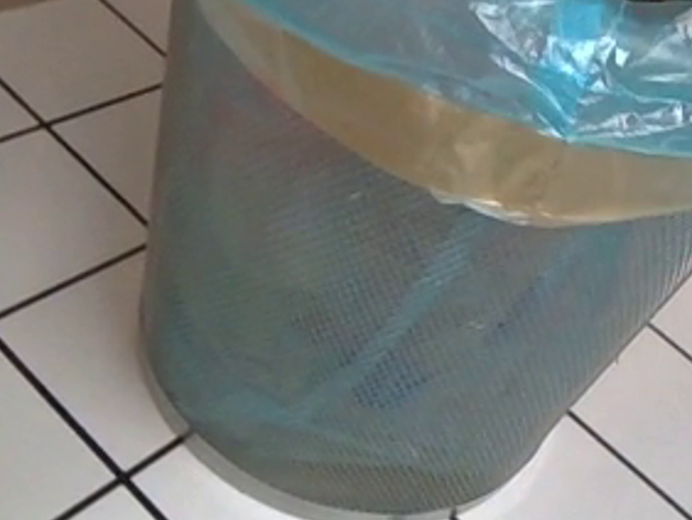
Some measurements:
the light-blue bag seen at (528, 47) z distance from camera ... 8.5 in
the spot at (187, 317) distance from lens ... 15.8 in
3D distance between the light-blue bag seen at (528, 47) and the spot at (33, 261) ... 13.3 in
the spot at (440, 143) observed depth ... 9.4 in
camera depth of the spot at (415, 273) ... 12.2 in
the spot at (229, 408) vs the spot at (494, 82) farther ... the spot at (229, 408)
